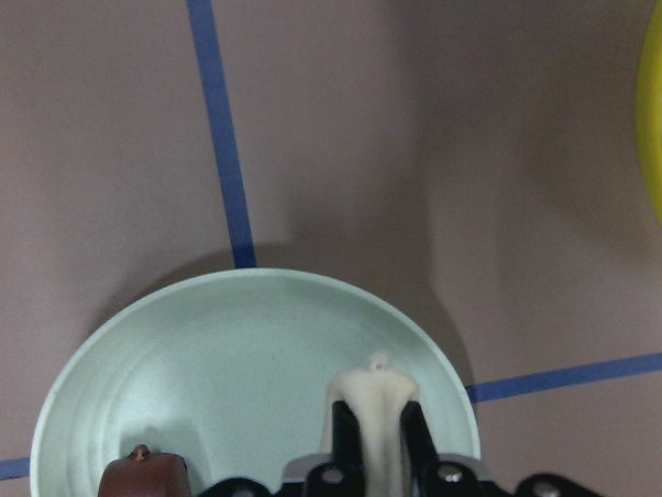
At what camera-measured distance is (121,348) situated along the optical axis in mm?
220

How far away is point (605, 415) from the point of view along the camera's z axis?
262 millimetres

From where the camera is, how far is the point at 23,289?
0.741ft

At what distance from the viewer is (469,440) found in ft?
0.767

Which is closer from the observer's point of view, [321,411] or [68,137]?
[68,137]

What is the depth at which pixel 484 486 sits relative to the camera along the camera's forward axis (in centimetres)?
11.5

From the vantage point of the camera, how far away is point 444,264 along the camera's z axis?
239mm

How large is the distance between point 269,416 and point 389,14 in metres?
0.189

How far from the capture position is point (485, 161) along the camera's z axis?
231 millimetres

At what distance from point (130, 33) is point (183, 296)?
11.0 centimetres

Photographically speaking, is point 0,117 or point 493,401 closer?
point 0,117

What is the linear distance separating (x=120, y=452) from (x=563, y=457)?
223mm

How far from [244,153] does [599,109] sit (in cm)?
16.2

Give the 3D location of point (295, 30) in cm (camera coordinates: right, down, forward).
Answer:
(-1.5, -9.2, 21.3)

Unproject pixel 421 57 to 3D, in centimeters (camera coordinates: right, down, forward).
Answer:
(3.9, -8.3, 22.0)

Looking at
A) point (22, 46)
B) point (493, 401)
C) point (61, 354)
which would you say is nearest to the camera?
point (22, 46)

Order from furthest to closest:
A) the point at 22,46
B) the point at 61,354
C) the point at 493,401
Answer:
the point at 493,401 > the point at 61,354 > the point at 22,46

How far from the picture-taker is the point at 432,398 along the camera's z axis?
0.784ft

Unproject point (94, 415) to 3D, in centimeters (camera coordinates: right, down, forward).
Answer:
(-10.7, 7.5, 23.0)

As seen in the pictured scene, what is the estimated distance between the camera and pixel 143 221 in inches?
8.82

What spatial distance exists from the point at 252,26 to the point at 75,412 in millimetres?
182

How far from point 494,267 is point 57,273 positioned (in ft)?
0.652

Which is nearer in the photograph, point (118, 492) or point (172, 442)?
point (118, 492)
